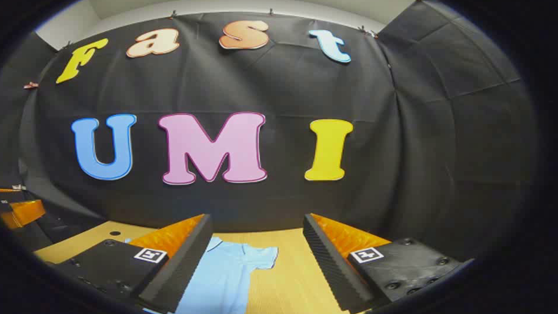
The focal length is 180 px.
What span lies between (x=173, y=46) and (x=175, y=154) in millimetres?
521

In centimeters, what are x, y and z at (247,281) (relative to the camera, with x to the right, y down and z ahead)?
(-7.2, 40.9, 37.3)

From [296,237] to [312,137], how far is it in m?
0.477

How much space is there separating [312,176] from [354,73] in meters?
0.572

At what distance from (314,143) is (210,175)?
1.385ft

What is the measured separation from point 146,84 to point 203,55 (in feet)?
0.856

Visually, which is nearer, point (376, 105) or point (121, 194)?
point (121, 194)

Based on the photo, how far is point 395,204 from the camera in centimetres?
75.4

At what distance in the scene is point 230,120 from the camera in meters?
0.594

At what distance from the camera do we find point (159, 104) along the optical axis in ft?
1.687

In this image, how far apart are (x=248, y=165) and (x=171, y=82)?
46.4 centimetres

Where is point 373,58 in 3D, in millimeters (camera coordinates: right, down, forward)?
(538, -589, 694)

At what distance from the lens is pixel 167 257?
63mm

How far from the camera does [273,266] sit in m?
0.470

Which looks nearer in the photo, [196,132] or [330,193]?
[196,132]

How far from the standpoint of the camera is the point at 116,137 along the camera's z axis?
472 mm

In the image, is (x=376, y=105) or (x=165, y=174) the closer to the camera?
(x=165, y=174)

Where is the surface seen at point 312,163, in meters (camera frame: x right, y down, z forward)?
(0.136, 0.031, 0.712)

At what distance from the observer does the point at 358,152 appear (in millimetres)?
762

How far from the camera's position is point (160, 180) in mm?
563

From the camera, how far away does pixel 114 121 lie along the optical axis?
45.6 centimetres
